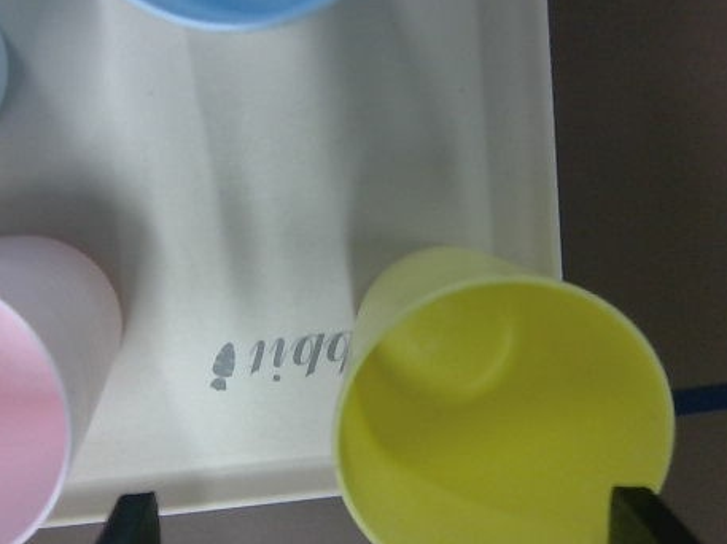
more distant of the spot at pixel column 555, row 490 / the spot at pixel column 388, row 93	The spot at pixel column 388, row 93.
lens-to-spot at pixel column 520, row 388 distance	9 inches.
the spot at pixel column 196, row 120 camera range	9 inches.
